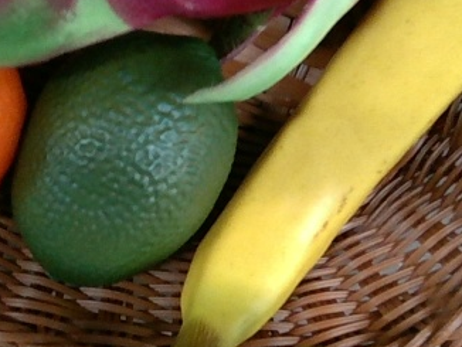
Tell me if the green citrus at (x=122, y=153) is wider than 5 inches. No
